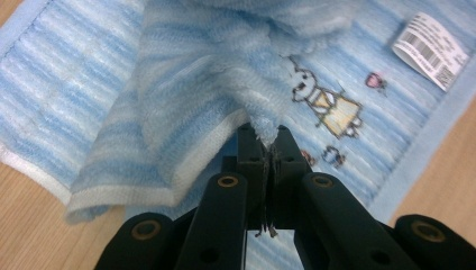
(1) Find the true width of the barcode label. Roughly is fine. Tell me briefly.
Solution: 0.04 m or so.
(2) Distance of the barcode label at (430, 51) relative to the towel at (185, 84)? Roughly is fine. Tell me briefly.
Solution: About 0.14 m, straight-line.
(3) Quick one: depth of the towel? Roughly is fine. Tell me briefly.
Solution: 0.12 m from the camera.
